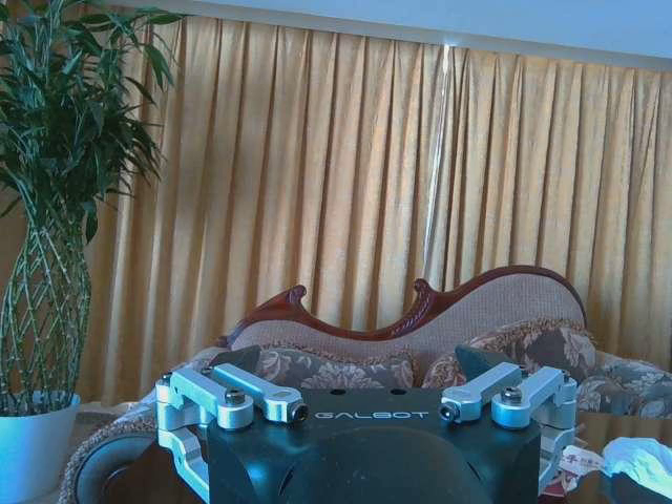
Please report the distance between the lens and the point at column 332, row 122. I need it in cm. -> 241.1
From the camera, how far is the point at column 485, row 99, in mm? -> 2491
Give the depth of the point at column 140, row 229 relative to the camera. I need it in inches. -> 92.6
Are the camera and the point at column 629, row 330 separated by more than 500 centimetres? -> No.
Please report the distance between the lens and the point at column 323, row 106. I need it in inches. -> 94.9
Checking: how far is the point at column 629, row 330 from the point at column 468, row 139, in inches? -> 60.8
